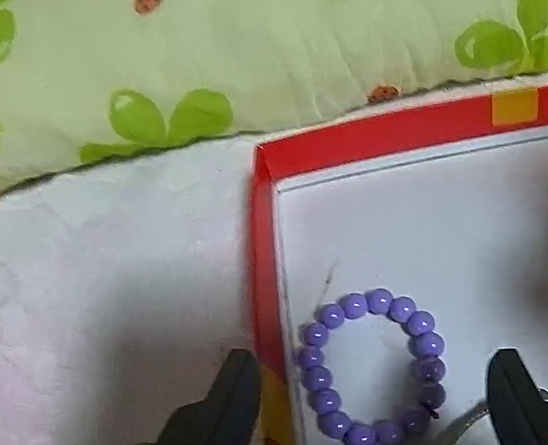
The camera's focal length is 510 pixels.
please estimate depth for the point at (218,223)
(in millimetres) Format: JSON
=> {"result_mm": 246}
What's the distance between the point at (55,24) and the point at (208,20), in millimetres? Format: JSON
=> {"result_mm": 100}
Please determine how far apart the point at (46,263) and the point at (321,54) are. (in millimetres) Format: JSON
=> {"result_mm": 187}
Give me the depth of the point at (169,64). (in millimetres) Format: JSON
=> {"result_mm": 263}
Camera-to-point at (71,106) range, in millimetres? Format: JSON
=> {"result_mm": 273}
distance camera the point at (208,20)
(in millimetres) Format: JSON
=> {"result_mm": 259}
